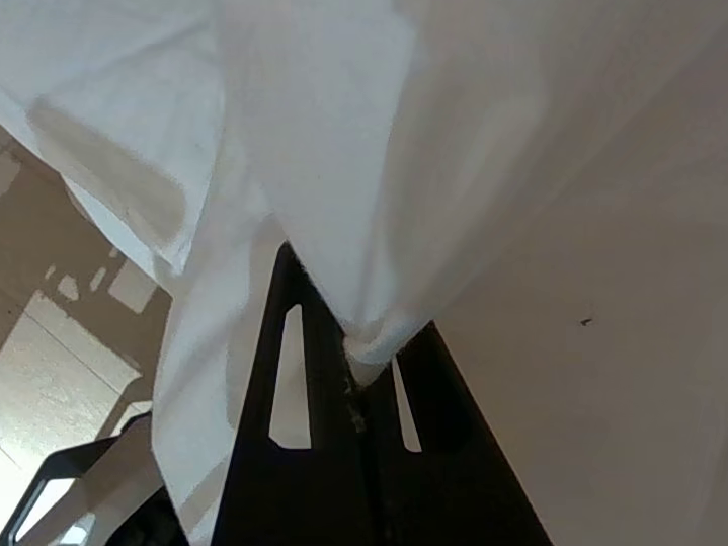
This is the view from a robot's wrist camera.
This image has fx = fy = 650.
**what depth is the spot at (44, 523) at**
The depth is 726 mm.

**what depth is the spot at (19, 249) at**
The depth is 1085 mm.

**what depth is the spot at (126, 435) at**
The depth is 734 mm.

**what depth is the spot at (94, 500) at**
The depth is 706 mm.

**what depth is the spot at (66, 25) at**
The depth is 364 mm.

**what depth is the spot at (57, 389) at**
The depth is 1035 mm.

